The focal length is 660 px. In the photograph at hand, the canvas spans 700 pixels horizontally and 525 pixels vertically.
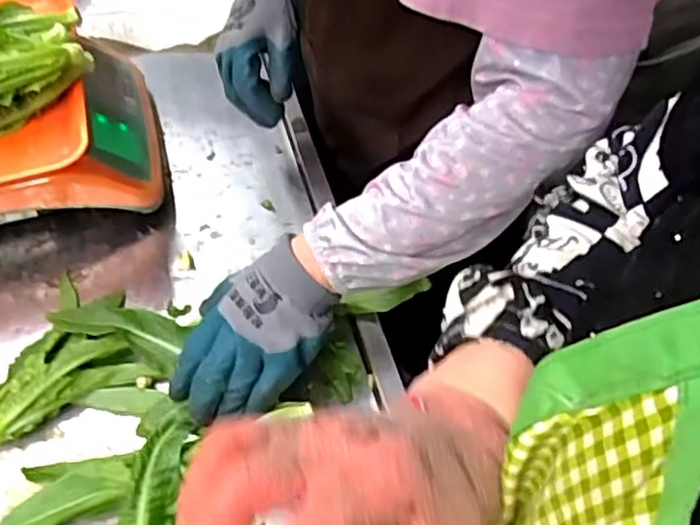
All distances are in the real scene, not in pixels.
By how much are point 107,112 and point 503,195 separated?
1.399 ft

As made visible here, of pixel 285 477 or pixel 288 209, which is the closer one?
pixel 285 477

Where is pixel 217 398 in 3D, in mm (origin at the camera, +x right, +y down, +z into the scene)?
(-103, 105, 504)

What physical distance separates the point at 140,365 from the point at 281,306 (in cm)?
14.7

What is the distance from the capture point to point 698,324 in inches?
8.25

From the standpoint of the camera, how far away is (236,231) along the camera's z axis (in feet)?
2.154

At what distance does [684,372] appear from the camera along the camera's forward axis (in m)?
0.209

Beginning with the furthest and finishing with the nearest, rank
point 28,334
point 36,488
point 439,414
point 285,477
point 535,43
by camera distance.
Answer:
point 28,334
point 36,488
point 535,43
point 439,414
point 285,477

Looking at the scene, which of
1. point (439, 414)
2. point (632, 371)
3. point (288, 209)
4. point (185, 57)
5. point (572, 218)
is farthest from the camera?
point (185, 57)

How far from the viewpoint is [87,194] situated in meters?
0.612

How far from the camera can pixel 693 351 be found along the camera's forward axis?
20.8cm

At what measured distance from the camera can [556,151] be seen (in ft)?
1.488

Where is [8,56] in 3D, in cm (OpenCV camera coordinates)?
(-29.1, -17.5, 54.3)

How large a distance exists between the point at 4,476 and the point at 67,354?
0.351 ft

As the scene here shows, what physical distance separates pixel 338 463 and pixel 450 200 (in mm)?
257

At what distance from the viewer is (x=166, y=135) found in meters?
0.741

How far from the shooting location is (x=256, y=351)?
0.499 meters

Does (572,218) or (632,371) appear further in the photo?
(572,218)

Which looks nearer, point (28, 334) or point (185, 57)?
point (28, 334)

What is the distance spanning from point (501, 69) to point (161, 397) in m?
0.365

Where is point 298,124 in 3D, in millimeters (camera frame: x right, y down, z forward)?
(-56, -147, 707)

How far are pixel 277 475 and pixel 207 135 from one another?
1.808 feet

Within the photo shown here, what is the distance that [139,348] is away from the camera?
1.826ft
